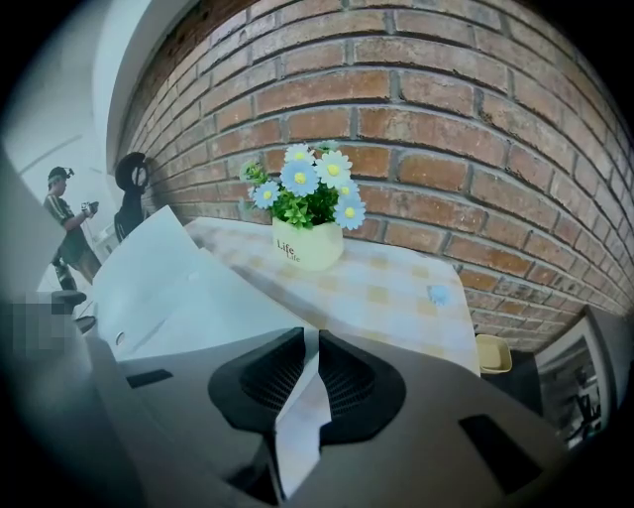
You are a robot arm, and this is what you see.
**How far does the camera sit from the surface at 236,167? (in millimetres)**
I'd estimate 303 mm.

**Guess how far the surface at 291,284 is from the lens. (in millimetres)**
Its depth is about 228 mm.

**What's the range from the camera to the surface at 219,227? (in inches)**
Its depth is about 15.8 in.

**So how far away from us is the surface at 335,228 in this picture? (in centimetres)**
It's 22.6 cm away.

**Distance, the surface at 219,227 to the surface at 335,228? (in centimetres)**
36.5 cm

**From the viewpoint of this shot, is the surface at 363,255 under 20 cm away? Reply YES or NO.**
NO

